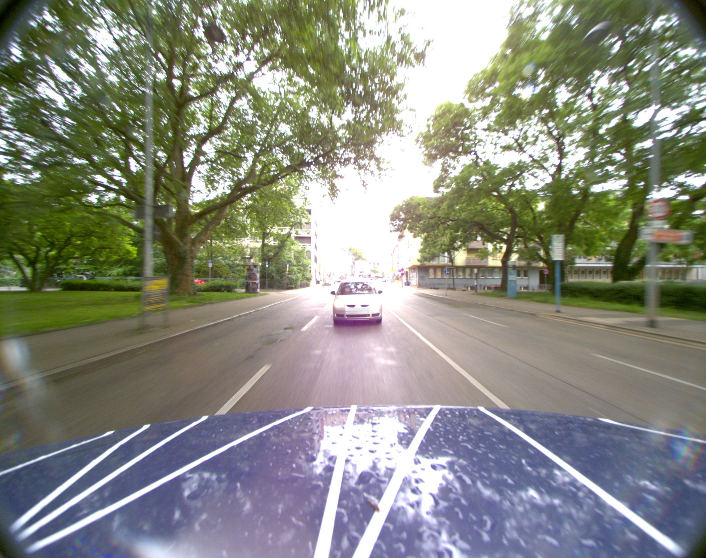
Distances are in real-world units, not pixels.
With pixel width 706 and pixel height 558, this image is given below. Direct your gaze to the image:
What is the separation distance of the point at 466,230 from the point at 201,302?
962 inches

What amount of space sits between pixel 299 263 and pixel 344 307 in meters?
32.9

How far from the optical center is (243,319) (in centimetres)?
1067

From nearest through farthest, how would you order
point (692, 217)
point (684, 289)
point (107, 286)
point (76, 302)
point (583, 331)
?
point (583, 331) < point (684, 289) < point (76, 302) < point (692, 217) < point (107, 286)

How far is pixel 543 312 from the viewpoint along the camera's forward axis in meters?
11.7

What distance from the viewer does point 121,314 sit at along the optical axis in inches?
367

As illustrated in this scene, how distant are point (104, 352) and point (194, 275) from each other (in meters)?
10.6

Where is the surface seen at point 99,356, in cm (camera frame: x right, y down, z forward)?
(-534, 156, 519)

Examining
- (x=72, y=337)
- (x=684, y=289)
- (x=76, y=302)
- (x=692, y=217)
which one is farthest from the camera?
(x=692, y=217)

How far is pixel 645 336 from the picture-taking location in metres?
6.94

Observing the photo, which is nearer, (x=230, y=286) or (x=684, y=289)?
(x=684, y=289)

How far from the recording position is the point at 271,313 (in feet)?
41.0

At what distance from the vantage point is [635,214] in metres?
8.42

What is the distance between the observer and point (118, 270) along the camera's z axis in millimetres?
29451

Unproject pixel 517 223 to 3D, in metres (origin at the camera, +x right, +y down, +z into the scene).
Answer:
(14.24, -5.09, 21.60)

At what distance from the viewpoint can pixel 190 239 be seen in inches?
582

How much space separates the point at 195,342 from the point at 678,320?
1627cm

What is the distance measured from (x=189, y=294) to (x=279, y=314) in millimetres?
6558

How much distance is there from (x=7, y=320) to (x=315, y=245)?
51.8 meters

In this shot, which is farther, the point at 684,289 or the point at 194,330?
the point at 684,289

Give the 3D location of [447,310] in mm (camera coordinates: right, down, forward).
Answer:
(4851, 1504, 12984)

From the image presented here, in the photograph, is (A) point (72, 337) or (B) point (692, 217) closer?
(A) point (72, 337)

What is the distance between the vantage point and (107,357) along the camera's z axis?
518 cm
